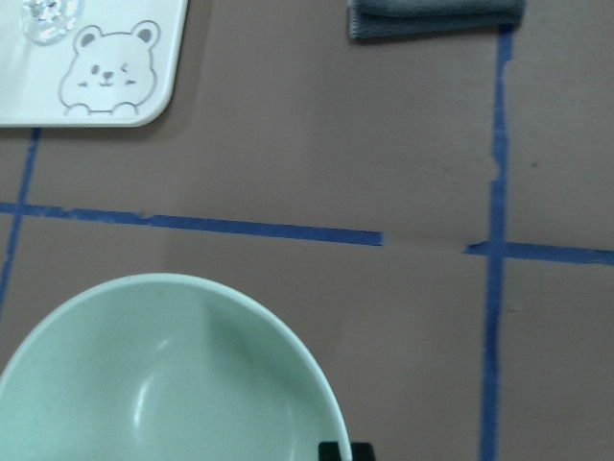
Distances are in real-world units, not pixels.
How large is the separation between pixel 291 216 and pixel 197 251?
0.08 m

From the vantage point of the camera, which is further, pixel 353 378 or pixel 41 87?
pixel 41 87

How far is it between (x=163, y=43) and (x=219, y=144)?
11.5 cm

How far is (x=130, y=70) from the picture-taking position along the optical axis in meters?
0.39

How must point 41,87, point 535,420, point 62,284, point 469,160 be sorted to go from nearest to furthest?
point 535,420 < point 469,160 < point 62,284 < point 41,87

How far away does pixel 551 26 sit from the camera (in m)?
0.30

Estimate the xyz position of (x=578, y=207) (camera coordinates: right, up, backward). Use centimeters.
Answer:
(16.9, 1.3, -27.8)

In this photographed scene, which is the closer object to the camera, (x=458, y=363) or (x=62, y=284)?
(x=458, y=363)

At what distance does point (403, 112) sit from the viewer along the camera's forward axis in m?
0.32

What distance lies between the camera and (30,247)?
1.273 feet

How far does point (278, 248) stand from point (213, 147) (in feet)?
0.33

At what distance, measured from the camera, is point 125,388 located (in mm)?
198

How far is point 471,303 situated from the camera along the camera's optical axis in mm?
284

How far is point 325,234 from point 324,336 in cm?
7.1

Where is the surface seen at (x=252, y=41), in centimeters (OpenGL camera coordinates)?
(-4.6, 15.6, -36.9)

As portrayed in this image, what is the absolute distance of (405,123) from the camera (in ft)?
1.05

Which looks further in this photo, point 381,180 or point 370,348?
point 381,180

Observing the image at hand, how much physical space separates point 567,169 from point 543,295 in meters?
0.08

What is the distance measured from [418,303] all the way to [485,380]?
6.0 centimetres

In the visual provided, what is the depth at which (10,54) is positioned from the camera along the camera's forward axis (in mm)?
439

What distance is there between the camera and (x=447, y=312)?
28.7cm

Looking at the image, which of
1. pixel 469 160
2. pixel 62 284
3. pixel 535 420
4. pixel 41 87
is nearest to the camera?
pixel 535 420

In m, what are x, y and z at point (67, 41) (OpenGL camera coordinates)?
(-0.229, 0.179, -0.422)
